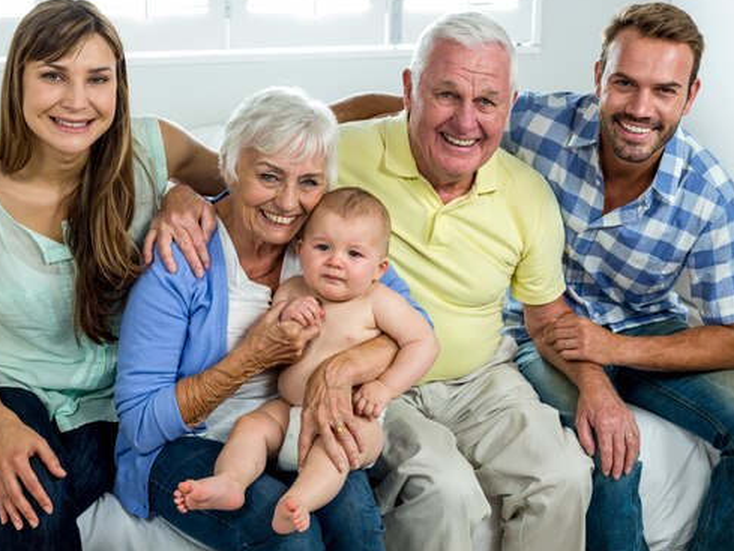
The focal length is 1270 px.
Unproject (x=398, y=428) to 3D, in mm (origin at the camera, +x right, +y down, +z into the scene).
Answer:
(52, 251, 2081)

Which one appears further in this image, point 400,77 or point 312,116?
point 400,77

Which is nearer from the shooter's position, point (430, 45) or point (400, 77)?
point (430, 45)

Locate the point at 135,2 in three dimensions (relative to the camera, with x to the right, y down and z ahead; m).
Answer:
(-0.65, -0.77, 3.62)

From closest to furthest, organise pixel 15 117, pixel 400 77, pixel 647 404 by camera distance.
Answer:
pixel 15 117, pixel 647 404, pixel 400 77

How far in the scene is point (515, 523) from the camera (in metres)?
2.06

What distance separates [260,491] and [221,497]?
0.08 metres

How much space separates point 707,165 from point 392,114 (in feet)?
2.05

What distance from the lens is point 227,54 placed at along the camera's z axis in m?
3.65

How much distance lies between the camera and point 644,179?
7.63 feet

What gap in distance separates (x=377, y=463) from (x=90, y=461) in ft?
1.50

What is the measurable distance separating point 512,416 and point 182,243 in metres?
0.62

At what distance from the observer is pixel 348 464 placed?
6.17ft

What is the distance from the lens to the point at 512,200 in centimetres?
226

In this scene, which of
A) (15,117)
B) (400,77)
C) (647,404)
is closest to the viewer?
(15,117)

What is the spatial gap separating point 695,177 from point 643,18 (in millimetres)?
300

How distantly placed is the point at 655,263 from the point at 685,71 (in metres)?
0.35

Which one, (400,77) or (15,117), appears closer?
(15,117)

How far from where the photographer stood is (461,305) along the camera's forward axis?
226 cm

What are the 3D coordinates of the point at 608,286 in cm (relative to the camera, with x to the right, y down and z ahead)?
(46, 2, 240)

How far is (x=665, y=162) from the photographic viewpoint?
2.28 m

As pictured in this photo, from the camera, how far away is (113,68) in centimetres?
197

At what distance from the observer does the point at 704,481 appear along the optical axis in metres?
2.24
